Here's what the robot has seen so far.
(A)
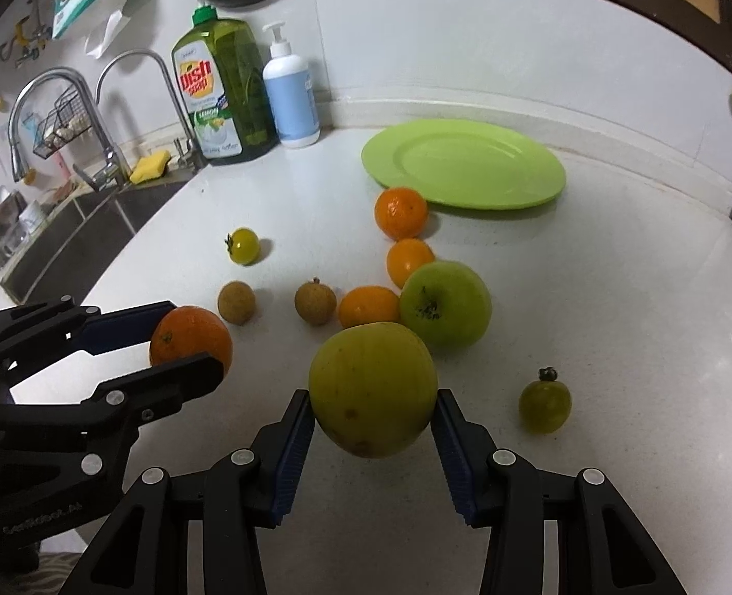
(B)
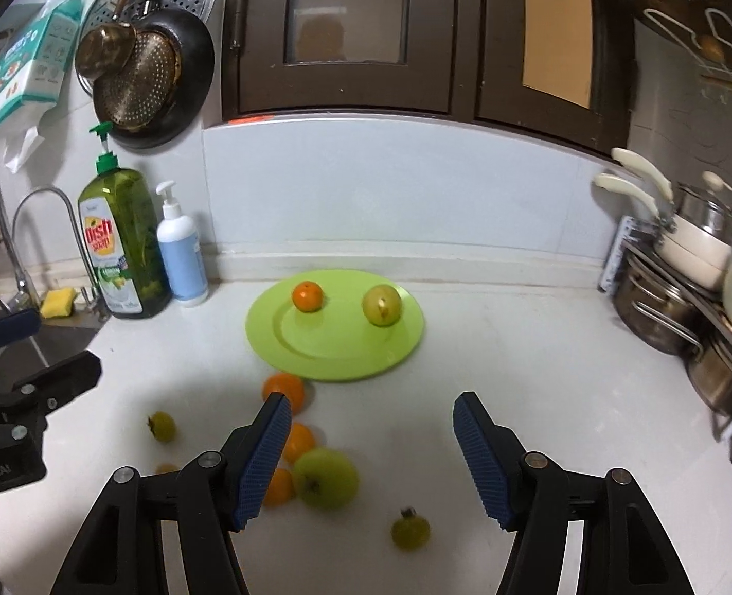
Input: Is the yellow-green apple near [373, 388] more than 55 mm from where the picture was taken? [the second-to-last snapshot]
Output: yes
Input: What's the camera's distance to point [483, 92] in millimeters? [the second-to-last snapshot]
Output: 345 mm
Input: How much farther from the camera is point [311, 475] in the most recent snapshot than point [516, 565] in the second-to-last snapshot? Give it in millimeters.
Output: 157 mm
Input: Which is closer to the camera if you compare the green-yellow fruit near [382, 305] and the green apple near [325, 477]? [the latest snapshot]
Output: the green apple
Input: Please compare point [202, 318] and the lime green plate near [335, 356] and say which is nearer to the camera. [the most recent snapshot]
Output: the lime green plate near [335, 356]
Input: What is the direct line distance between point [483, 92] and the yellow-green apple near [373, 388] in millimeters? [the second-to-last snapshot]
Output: 431 mm
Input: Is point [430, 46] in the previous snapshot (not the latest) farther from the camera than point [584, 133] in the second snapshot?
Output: no
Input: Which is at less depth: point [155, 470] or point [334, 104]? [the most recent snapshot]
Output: point [155, 470]
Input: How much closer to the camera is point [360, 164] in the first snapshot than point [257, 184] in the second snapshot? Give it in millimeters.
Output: 84 mm
